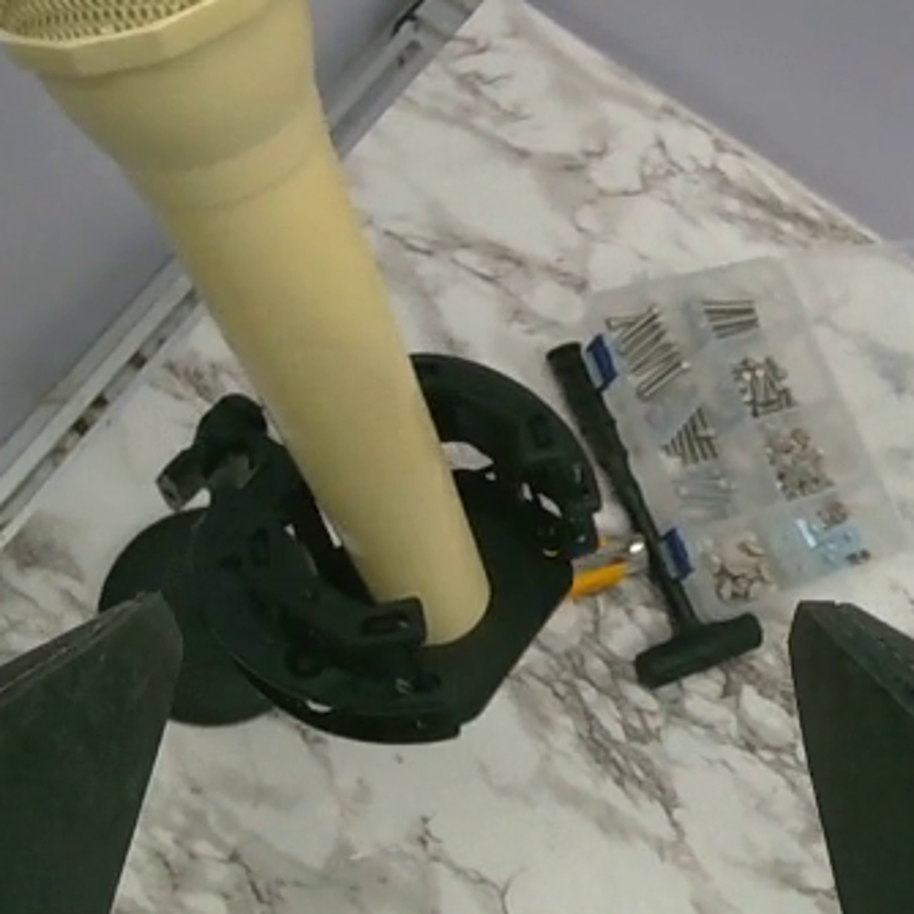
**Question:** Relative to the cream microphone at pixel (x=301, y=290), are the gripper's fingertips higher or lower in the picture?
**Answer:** Lower.

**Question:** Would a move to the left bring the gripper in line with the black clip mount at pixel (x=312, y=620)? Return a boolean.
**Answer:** True

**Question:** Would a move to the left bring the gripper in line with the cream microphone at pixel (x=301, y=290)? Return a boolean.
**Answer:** True

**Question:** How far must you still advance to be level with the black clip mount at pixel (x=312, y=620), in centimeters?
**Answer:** About 5.4 centimeters.

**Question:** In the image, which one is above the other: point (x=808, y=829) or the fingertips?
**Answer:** The fingertips.

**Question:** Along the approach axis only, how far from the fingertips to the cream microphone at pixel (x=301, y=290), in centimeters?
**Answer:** About 7.2 centimeters.

